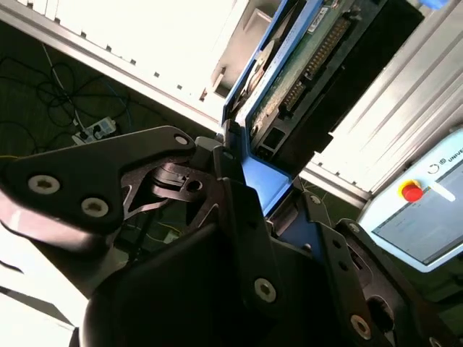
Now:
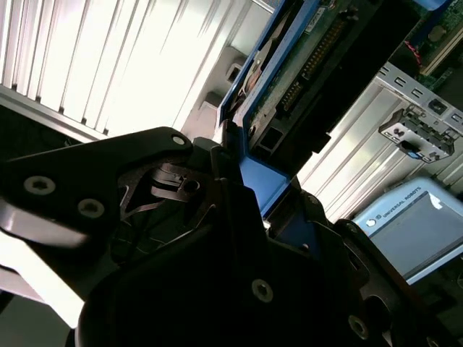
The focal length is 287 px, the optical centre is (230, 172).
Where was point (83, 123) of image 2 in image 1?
[108, 50]
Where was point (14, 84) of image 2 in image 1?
[30, 3]
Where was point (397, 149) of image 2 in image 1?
out of view
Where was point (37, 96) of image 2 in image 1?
[56, 17]
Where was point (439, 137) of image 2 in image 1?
out of view
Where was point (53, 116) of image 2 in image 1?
[74, 42]
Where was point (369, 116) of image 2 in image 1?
[440, 37]
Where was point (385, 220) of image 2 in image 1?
[449, 166]
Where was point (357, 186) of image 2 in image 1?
[416, 128]
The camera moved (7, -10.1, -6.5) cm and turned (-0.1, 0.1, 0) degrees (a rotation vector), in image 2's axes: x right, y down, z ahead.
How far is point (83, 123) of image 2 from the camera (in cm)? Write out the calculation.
Same point in image 1: (108, 50)
Lens distortion: small
Without the rotation = (108, 50) rotated by (0.1, -0.1, 0) degrees = (107, 49)
Disparity in y = 49 − 123 = -74 px
Pixels from centre = 49 − 172 = -123 px
Depth = (focal length × move down − pixels from centre × move ahead) / disparity = (287 × (-10.1) − (-123) × (-6.5)) / (-74) = (-2898.7 − 799.5) / (-74) = -3698.2 / (-74) = 50.0 cm
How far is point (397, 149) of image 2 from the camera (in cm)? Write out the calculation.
Same point in image 1: out of view, so can't triangulate
Estimated depth ≈ 49.8 cm
